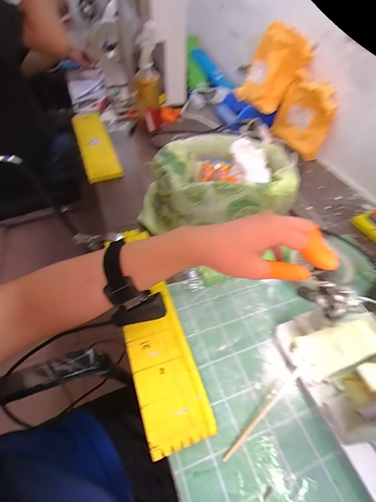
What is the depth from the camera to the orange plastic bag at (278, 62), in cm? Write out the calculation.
Edge pixels: (297, 30), (253, 105)
Actual size across the line of sight ≈ 23.6 cm
Size in the image = √((297 − 253)² + (105 − 30)²) = 87 px
Focal length ≈ 260 px
Distance = focal length × actual size / size in the image = 260 × 23.6 / 87 = 70.5 cm
